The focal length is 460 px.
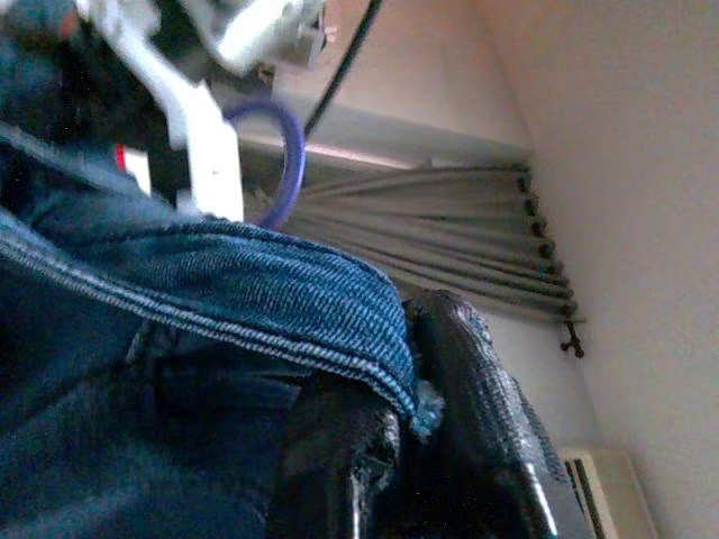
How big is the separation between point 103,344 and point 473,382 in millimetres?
93

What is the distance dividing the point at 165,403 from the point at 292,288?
0.058 m

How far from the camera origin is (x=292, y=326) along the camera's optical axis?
65 mm

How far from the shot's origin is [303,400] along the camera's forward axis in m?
0.063

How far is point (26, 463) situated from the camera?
105 mm

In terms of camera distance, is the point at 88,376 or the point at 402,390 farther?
the point at 88,376

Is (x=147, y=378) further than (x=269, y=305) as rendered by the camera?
Yes

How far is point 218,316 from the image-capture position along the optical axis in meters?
0.071

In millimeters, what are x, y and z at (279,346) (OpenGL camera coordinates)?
(-11, -12, -65)

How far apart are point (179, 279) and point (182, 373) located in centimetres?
3.6

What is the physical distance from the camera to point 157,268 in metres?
0.083

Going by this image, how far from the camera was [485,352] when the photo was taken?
6.6cm

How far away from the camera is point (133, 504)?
0.316 feet

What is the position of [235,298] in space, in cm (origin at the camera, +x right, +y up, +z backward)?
(-1.9, -0.5, -7.2)

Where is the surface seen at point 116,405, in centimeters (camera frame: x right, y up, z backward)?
(-5.6, -3.3, -10.4)

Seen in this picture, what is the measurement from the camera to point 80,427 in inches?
4.08

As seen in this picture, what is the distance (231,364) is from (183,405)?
0.64 inches

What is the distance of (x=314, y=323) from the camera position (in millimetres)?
65

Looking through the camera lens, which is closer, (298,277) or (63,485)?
(298,277)
